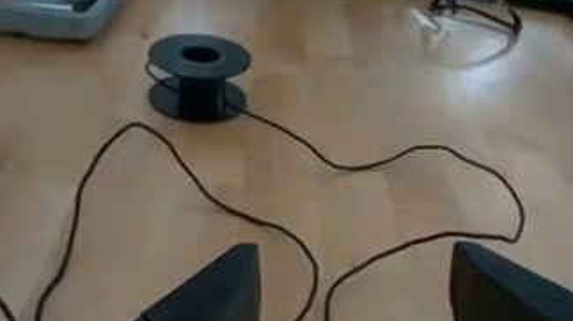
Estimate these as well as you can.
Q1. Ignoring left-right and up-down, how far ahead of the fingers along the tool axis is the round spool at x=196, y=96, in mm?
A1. 274 mm.

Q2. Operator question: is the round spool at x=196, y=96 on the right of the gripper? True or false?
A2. False.

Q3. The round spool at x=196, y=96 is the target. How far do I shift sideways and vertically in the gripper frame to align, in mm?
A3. 79 mm to the left / 33 mm down.

